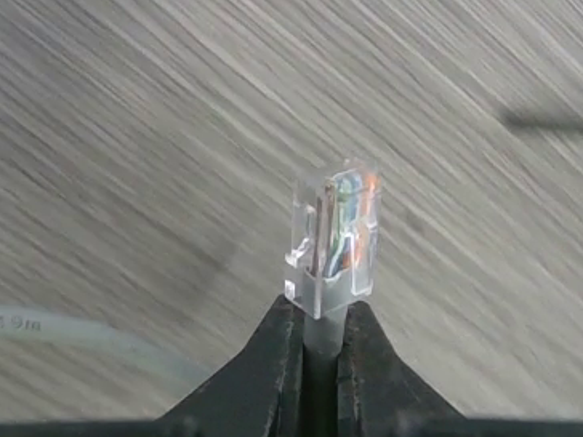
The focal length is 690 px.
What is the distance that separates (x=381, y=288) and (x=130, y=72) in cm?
9.1

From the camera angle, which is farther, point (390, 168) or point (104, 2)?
point (390, 168)

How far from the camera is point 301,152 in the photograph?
0.193m

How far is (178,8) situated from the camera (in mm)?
182

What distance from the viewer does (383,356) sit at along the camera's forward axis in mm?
107

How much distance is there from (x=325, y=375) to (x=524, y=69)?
153 mm

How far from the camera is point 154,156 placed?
0.180 m

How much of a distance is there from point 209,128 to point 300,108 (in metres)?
0.027

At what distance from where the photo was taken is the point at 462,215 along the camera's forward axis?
211mm

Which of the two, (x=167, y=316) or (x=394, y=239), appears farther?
(x=394, y=239)

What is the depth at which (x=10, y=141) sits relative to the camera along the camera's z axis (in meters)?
0.168

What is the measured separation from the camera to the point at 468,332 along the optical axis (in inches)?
8.31

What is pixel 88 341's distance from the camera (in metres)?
0.173

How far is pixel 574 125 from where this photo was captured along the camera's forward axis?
8.93 inches

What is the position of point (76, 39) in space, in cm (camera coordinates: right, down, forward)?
(-5.3, -4.4, 17.4)

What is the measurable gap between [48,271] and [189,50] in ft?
0.218

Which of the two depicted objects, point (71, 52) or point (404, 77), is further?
point (404, 77)

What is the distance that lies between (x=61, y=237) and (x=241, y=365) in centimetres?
8.6

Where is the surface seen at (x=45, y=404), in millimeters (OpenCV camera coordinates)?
(-59, 45, 170)

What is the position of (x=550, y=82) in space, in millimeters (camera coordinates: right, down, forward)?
(85, -45, 224)

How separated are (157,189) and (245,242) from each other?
0.027 meters
